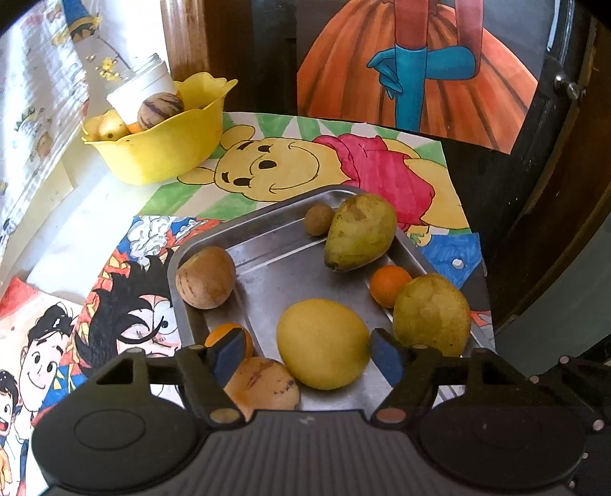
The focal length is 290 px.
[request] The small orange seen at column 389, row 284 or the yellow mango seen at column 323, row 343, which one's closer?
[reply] Comparing the yellow mango seen at column 323, row 343 with the small orange seen at column 389, row 284, the nearer to the camera is the yellow mango.
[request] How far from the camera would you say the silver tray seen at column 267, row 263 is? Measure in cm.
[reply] The silver tray seen at column 267, row 263 lies at roughly 24.4 cm from the camera.
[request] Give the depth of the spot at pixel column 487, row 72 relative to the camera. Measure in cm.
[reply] Relative to the camera, the spot at pixel column 487, row 72 sits at a depth of 43.6 cm.
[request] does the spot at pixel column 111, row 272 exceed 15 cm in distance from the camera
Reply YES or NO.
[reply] YES
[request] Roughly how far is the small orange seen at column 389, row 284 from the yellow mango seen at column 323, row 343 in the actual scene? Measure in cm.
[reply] Measured in 3D, the distance from the small orange seen at column 389, row 284 to the yellow mango seen at column 323, row 343 is 7.8 cm.
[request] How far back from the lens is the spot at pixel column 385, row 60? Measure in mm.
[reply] Relative to the camera, the spot at pixel column 385, row 60 sits at a depth of 477 mm.
